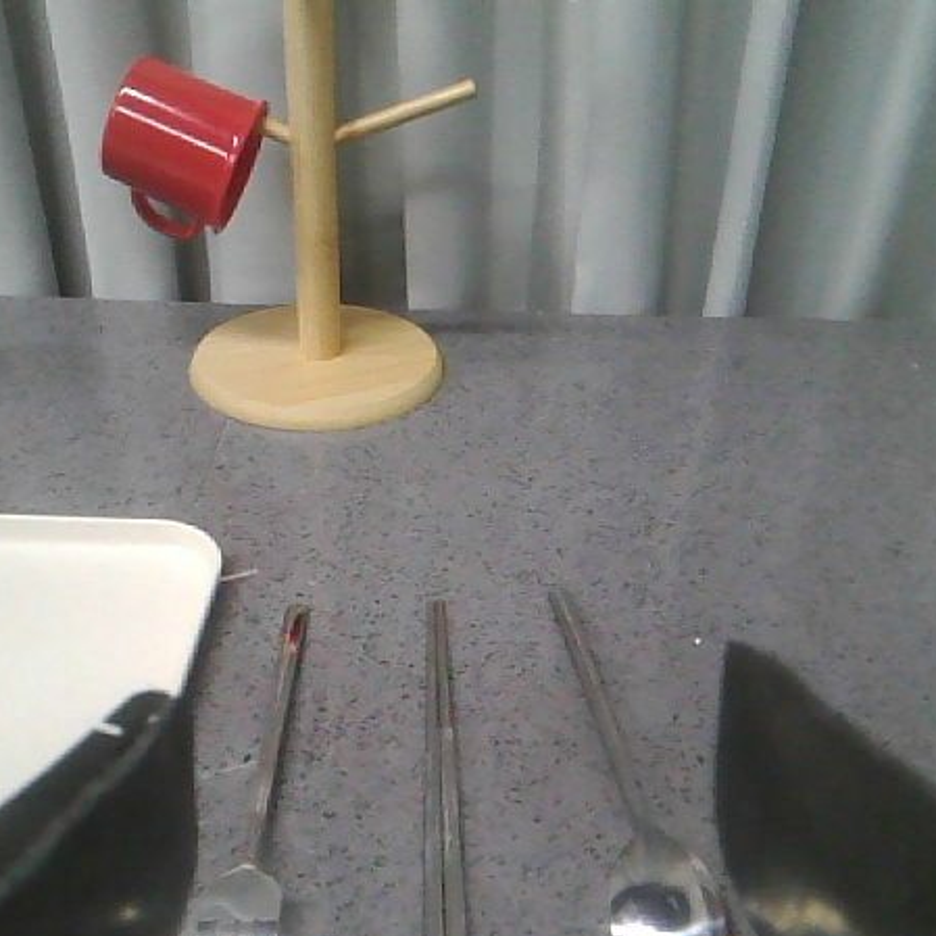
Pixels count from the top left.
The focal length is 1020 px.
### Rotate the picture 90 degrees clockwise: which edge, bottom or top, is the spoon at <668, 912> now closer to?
bottom

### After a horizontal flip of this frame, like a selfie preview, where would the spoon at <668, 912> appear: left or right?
left

